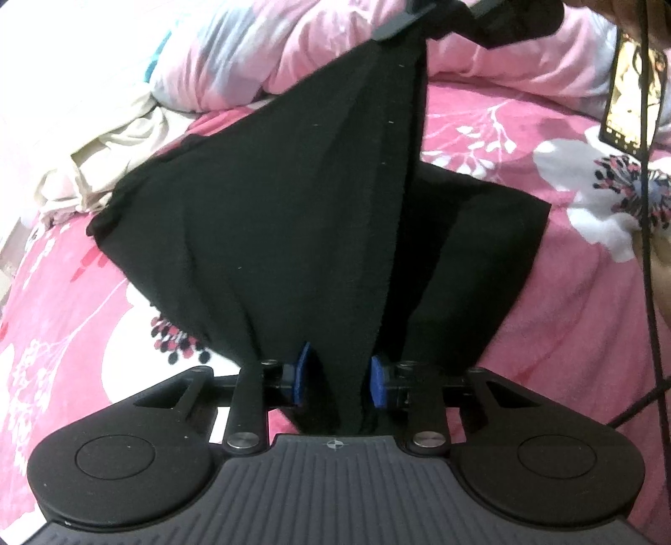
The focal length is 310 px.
farther from camera: the spot at (492, 250) than the pink duvet at (293, 50)? Answer yes or no. no
Between the spot at (116, 320) and the spot at (473, 313), which is nearer the lens? the spot at (473, 313)
Work out how far the spot at (532, 265) is from the camera's viewpoint. 17.8 cm
Could you estimate how far the spot at (451, 81) is from the camera? 34.9 cm
Let me check the distance from the spot at (451, 81) to the pink duvet at (293, 50). 23.3 cm
The spot at (116, 320) to the spot at (470, 293), how far? 31.3 cm
Say how far the spot at (473, 313) is from the spot at (428, 136). 20.0 cm
